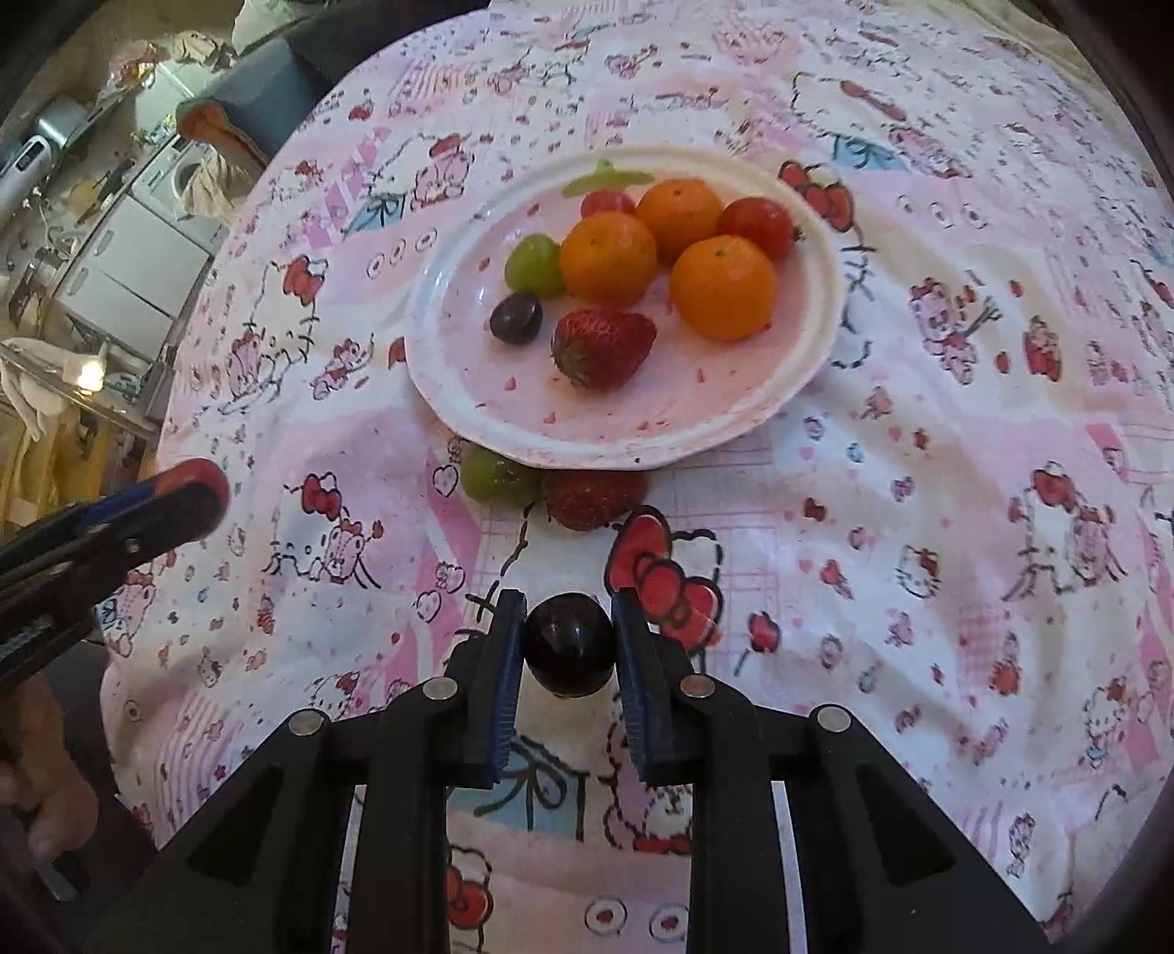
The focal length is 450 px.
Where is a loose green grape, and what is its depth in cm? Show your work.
Location: (494, 475)
Edge pixels: (460, 466), (538, 498)
Apparent span = √((538 - 460)² + (498 - 466)²) = 84 px
Actual span ≈ 3.2 cm
Depth = focal length × actual span / apparent span = 450 × 3.2 / 84 = 17.1 cm
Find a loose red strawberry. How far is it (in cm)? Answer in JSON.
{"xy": [593, 497], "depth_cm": 15.6}
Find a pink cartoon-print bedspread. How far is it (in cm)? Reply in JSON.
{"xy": [918, 456], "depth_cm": 12.5}
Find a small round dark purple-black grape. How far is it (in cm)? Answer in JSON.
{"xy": [567, 654], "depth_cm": 10.1}
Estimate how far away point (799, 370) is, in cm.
14.0
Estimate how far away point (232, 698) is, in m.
0.168
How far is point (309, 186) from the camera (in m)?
0.281
